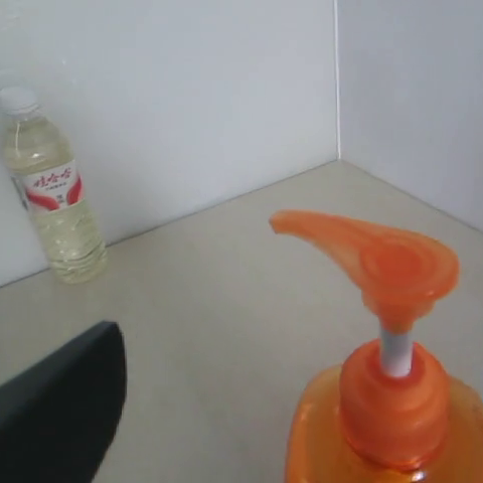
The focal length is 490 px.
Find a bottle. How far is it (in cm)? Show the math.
Location: (36, 151)
Edges: (8, 87), (91, 277)
Apparent span = √((91 − 8)² + (277 − 87)²) = 207 px
Physical span ≈ 21.9 cm
Depth = focal length × physical span / apparent span = 490 × 21.9 / 207 = 51.8 cm
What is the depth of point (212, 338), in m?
0.486
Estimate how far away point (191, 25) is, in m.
0.575
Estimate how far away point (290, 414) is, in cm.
40.6
